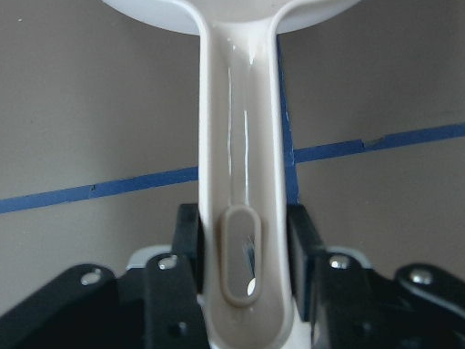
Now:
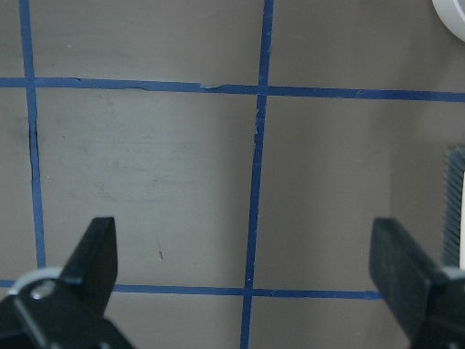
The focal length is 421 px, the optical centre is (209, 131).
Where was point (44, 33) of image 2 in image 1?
out of view
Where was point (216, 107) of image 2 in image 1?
out of view
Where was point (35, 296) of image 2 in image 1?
on the gripper
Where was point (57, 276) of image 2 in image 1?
on the gripper
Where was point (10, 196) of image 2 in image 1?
out of view
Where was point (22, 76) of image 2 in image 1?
out of view
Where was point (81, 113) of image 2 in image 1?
out of view
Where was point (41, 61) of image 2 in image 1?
out of view
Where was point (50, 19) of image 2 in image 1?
out of view
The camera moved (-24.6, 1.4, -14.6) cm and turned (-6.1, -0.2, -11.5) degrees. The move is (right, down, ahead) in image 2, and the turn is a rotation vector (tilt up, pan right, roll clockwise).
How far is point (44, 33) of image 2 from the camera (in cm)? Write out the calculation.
Same point in image 1: out of view, so can't triangulate
Depth by eye ≈ 42.8 cm
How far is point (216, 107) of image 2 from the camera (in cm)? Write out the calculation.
Same point in image 1: out of view, so can't triangulate
Depth by eye ≈ 43.9 cm
